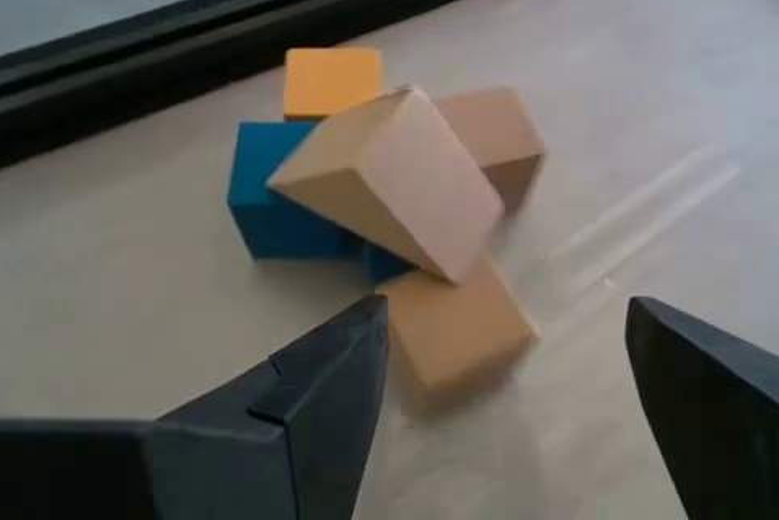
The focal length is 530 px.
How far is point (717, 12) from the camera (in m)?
0.259
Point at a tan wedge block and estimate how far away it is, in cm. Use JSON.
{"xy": [393, 178], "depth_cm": 12.6}
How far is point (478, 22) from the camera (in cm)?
23.8
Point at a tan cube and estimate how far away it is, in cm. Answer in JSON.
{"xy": [455, 330], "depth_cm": 13.3}
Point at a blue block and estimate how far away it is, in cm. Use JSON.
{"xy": [281, 196], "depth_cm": 14.1}
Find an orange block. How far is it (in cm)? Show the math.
Pixel: (330, 77)
Opposite edges: (286, 82), (382, 82)
Size in the image = 382 - 286 = 96 px
Real size ≈ 3.0 cm
Distance = focal length · real size / size in the image = 530 · 3.0 / 96 = 16.6 cm
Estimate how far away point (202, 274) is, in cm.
16.3
